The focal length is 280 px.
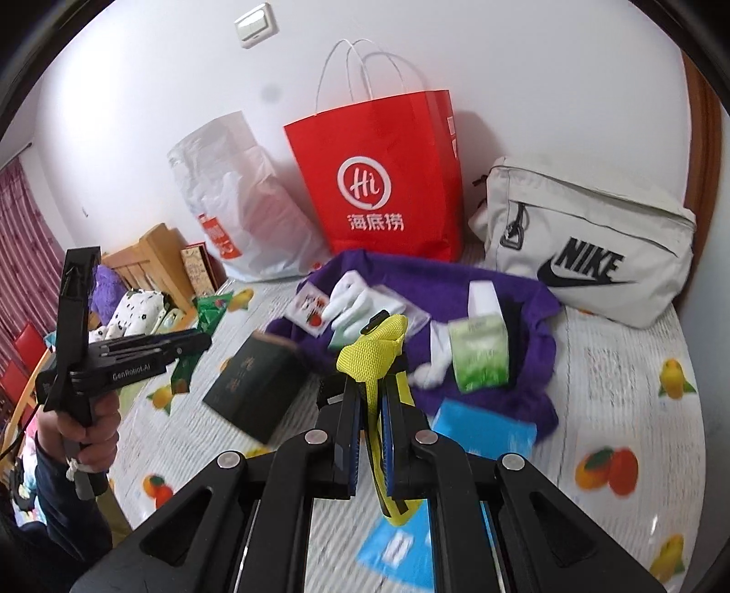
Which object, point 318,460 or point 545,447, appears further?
point 545,447

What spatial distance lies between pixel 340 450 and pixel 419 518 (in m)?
0.15

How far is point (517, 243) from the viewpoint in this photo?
328mm

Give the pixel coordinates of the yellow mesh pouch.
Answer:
(377, 351)

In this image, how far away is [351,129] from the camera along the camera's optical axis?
32.0 cm

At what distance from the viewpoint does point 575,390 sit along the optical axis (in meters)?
0.24

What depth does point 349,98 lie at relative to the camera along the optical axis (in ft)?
1.28

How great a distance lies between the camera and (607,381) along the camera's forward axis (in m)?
0.23

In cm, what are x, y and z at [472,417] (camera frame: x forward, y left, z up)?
(20.8, -8.3, -8.7)

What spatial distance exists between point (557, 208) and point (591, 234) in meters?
0.06

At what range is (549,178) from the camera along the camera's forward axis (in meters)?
0.28

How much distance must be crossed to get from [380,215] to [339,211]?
7.6 cm

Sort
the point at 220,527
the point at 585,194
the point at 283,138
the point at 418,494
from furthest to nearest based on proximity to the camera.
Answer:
the point at 283,138 → the point at 585,194 → the point at 418,494 → the point at 220,527

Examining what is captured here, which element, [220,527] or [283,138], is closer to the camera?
[220,527]

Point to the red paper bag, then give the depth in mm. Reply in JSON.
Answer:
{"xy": [383, 183], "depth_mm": 361}

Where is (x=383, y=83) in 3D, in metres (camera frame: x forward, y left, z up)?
(0.354, -0.021, 0.378)

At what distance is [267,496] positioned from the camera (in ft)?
0.16

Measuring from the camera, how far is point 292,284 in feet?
1.69

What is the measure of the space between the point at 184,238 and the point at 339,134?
82.0 centimetres
